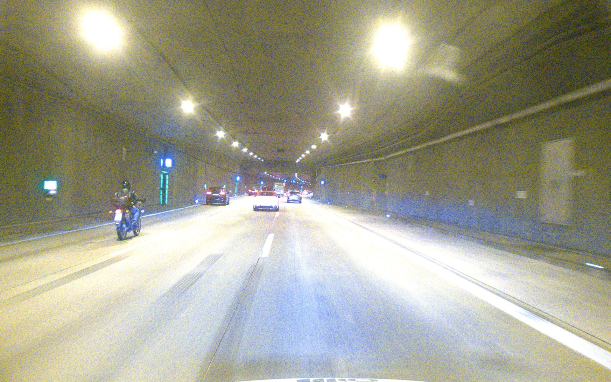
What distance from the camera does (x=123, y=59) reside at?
701 inches

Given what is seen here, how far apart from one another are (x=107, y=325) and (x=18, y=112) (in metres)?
14.2

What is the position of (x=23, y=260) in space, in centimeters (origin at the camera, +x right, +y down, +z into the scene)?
(-631, 151, 1128)

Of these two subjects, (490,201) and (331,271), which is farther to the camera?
(490,201)

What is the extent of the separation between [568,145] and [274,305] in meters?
9.33

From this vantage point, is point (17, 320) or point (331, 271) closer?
point (17, 320)

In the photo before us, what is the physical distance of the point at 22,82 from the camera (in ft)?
57.8

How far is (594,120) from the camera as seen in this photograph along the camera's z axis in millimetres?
11677

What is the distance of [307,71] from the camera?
1838cm

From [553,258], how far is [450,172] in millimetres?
10672

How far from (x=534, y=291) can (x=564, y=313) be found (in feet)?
4.90

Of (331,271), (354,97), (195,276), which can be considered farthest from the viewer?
(354,97)

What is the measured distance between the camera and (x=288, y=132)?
32265mm

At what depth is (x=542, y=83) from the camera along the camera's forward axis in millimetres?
14159

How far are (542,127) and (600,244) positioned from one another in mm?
3912

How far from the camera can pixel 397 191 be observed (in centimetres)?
3176

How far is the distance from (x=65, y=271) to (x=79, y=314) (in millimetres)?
3705

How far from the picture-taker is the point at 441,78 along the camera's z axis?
736 inches

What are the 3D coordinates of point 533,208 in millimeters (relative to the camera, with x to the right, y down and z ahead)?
(6226, 549, 14368)

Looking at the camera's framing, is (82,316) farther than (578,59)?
No

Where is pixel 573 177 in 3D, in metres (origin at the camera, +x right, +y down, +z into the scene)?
(6.40, -0.24, 12.50)

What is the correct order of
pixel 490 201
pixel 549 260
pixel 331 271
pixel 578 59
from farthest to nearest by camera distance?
pixel 490 201, pixel 578 59, pixel 549 260, pixel 331 271

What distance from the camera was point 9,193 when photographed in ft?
55.6
